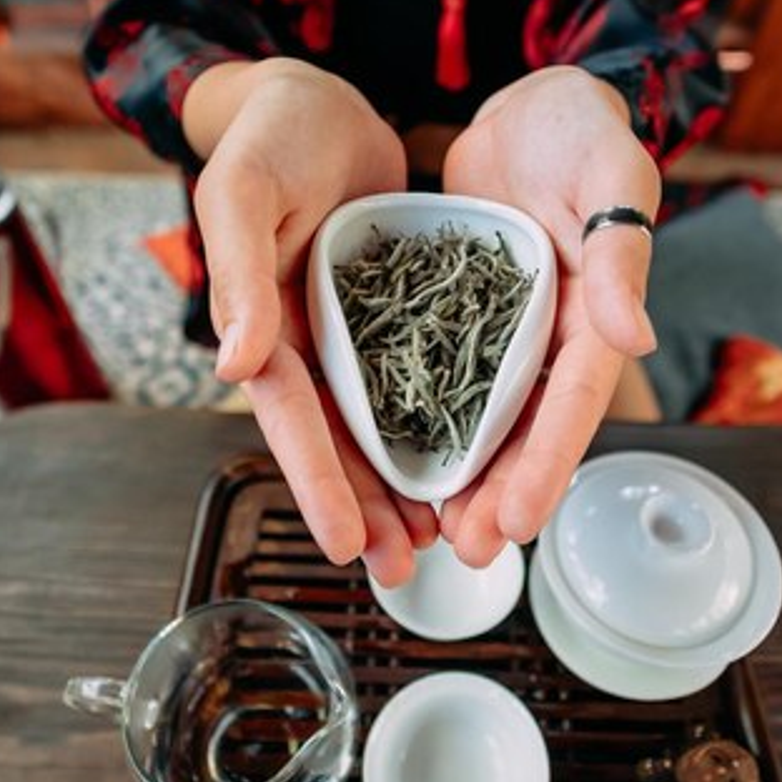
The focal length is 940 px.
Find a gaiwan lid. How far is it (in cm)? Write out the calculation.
Location: (665, 557)
Endpoints: (565, 497), (775, 620)
Size in the image = sqrt((775 - 565)^2 + (620 - 497)^2) = 243 px
Real size: about 9.0 cm
Depth = focal length * real size / size in the image = 940 * 9.0 / 243 = 34.8 cm
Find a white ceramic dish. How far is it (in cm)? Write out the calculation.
Location: (512, 367)
Endpoints: (424, 194), (437, 502)
Size in the image = sqrt((437 - 424)^2 + (502 - 194)^2) = 308 px
Real size: about 12.4 cm
Depth = focal length * real size / size in the image = 940 * 12.4 / 308 = 37.8 cm
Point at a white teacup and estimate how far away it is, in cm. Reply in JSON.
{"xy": [457, 773], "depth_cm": 34.2}
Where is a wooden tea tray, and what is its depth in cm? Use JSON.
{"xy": [517, 657], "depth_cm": 37.9}
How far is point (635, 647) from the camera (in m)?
0.341
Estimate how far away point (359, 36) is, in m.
0.563
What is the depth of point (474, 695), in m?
0.351
